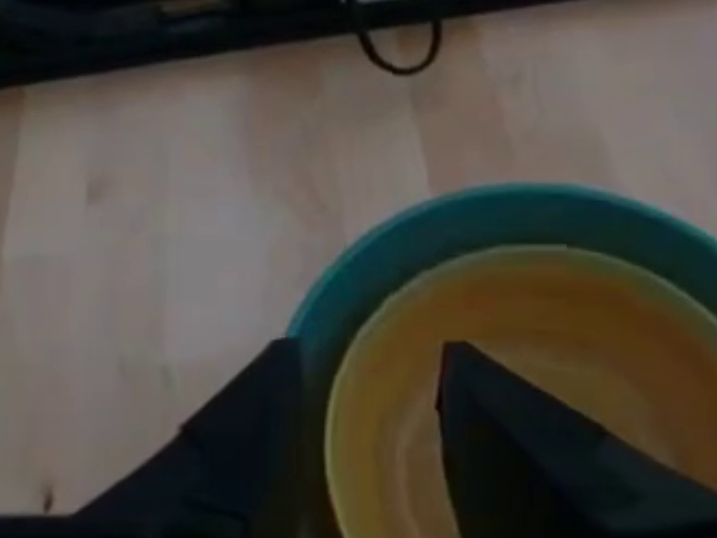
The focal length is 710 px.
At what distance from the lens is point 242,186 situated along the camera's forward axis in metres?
0.339

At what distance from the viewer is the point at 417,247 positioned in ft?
0.754

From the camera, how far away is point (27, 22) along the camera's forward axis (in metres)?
0.349

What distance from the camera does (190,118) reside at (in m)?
0.361

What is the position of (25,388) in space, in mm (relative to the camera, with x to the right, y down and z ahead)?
(-145, 52, 294)

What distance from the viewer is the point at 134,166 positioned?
1.142 feet

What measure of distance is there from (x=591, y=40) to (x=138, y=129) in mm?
239

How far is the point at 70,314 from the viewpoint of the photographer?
309mm

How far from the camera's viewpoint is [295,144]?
0.349 meters

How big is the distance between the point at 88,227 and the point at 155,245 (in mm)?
37

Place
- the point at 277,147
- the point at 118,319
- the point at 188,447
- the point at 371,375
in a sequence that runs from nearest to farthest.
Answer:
the point at 188,447 → the point at 371,375 → the point at 118,319 → the point at 277,147

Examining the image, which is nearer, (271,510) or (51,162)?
(271,510)

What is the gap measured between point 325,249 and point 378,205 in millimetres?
33

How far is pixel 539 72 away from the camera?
1.189ft

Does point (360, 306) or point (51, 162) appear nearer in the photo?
point (360, 306)

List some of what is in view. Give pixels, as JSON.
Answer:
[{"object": "yellow bowl", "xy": [574, 395]}]

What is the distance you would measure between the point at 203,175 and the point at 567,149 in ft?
0.572

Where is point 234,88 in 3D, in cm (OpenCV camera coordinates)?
(-6.7, -9.7, 36.9)
